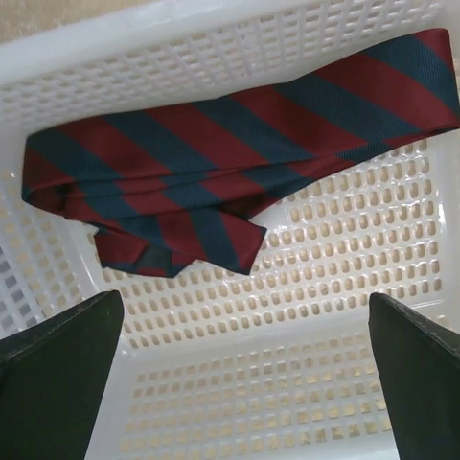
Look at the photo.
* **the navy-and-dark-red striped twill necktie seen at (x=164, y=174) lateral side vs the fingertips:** left
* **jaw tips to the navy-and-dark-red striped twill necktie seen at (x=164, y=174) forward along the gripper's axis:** 11 centimetres
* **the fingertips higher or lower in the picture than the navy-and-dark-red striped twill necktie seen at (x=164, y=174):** lower
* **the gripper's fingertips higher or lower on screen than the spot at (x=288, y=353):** higher
